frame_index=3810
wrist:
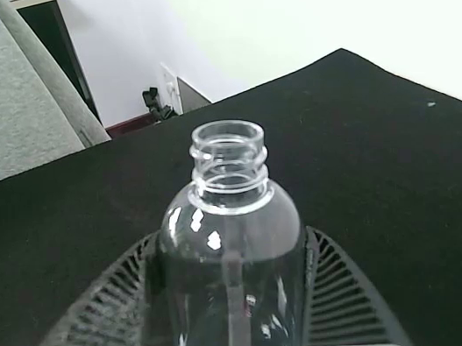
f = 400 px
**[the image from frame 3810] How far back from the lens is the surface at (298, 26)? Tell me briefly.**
61.3cm from the camera.

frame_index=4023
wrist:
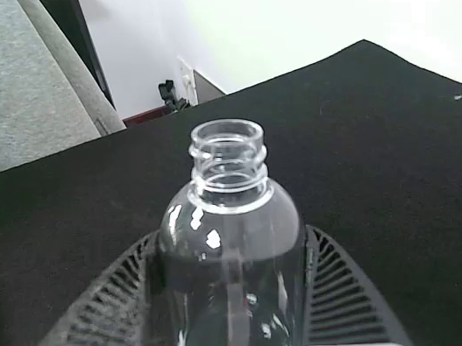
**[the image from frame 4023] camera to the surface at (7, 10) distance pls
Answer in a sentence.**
That's 41.3cm.

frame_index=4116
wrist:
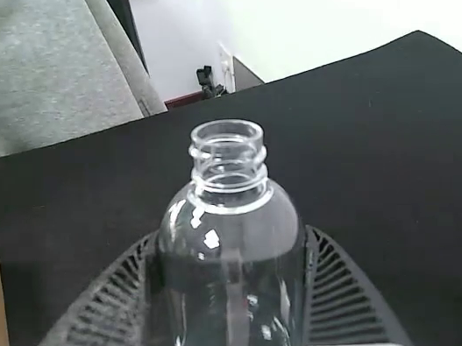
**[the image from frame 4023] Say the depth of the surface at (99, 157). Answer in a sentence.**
It's roughly 43.0cm from the lens.

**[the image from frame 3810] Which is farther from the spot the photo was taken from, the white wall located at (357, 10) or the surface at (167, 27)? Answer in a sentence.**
The more distant is the surface at (167, 27).

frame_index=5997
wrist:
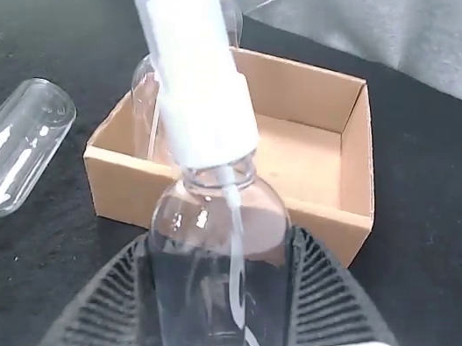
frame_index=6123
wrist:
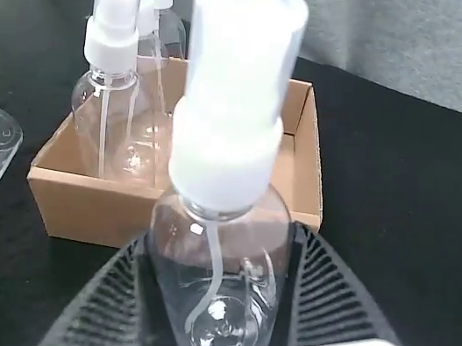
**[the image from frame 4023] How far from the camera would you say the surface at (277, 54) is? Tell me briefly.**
74.4cm or so.

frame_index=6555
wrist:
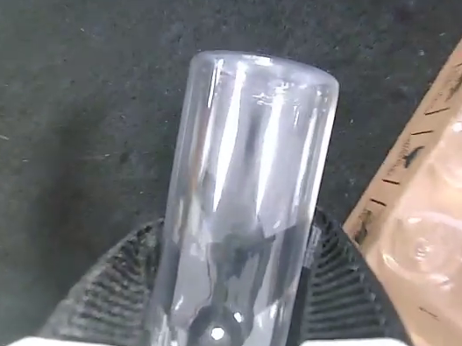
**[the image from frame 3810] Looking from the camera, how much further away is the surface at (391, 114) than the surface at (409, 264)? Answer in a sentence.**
The surface at (391, 114) is farther by 13.4cm.

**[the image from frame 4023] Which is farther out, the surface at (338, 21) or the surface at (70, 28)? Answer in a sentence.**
The farther one is the surface at (70, 28).

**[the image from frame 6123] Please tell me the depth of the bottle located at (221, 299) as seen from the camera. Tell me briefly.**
Depth: 10.8cm.

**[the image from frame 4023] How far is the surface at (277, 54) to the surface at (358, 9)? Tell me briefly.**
23.3cm

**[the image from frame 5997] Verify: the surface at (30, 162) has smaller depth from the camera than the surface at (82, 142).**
Yes.

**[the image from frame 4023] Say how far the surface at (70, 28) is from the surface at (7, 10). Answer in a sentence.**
I'd say 96.2cm.

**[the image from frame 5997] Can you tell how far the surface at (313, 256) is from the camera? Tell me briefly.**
About 10.9cm from the camera.

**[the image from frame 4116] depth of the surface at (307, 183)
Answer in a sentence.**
I'd say 33.7cm.

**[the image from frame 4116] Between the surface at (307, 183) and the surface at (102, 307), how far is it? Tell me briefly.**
Roughly 25.9cm in a straight line.

